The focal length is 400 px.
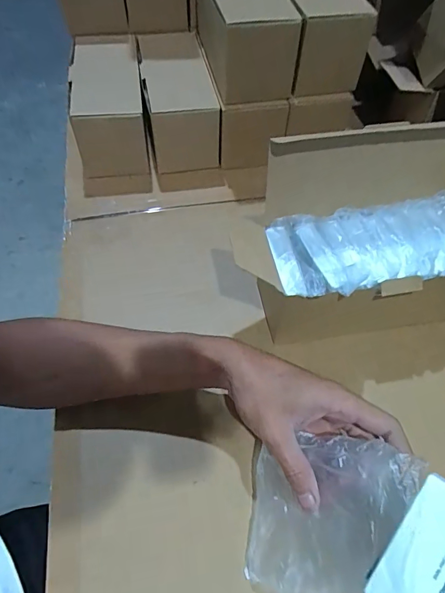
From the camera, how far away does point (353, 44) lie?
503 millimetres

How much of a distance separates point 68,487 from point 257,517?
6.38 inches

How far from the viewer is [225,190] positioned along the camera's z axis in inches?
22.57

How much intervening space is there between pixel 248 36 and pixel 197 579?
572 mm

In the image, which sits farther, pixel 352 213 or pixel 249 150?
pixel 249 150

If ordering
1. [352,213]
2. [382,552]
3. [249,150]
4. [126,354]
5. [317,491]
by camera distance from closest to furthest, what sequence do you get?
[382,552] → [317,491] → [126,354] → [352,213] → [249,150]

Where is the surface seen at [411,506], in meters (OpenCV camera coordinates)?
(0.116, 0.129, 0.246)

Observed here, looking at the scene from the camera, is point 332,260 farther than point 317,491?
Yes

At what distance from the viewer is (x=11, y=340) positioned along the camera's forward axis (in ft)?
1.167

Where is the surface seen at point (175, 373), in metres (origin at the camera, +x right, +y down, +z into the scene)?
(-0.039, 0.065, 0.343)

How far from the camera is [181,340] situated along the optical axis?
340mm

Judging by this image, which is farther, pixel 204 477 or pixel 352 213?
pixel 352 213

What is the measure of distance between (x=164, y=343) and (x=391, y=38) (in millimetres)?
643

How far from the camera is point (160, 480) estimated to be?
355mm

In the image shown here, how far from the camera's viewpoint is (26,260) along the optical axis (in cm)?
143.7

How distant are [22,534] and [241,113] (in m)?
0.549

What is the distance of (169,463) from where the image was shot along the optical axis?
1.191ft

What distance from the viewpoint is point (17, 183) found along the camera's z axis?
64.59 inches

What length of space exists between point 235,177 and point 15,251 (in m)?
1.148

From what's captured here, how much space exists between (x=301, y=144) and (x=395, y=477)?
265 millimetres

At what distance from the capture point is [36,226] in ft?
4.933

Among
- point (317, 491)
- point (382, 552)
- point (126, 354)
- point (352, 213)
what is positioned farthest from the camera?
point (352, 213)

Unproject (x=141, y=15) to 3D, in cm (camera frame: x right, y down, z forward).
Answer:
(-16.4, -57.2, 81.6)
